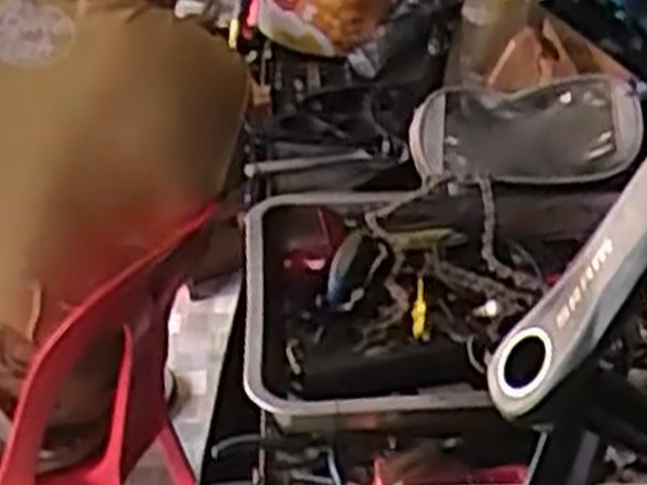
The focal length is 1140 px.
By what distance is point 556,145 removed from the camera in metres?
0.96

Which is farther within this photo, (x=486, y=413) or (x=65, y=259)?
(x=65, y=259)

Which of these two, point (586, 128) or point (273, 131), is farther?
point (273, 131)

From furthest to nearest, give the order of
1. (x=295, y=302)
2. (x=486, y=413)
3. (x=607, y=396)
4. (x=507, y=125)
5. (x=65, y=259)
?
(x=65, y=259) → (x=507, y=125) → (x=295, y=302) → (x=486, y=413) → (x=607, y=396)

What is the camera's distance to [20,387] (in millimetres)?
1286

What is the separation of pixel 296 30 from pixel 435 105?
1.454 ft

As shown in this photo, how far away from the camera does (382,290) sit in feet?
2.97

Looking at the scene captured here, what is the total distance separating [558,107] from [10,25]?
0.58 m

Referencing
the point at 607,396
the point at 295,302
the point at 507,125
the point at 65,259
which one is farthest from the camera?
the point at 65,259

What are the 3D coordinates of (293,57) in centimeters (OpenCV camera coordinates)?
(-3.7, -23.3, 144.7)

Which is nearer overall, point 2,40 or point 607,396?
point 607,396

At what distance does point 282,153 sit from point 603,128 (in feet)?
1.22

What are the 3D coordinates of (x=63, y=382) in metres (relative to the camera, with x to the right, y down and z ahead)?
(-0.296, 0.160, 1.317)

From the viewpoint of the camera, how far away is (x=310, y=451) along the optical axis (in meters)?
0.82

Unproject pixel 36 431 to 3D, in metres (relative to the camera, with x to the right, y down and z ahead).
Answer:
(-0.337, 0.223, 1.354)

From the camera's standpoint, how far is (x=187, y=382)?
213.0 cm

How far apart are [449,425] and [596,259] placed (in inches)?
13.42

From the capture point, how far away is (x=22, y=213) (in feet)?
3.83

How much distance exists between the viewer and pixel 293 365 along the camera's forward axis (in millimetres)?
834

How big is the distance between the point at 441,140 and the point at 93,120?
1.250 feet

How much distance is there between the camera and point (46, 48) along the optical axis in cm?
120.1

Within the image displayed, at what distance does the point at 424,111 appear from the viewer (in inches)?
38.53

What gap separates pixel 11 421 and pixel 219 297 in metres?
1.11
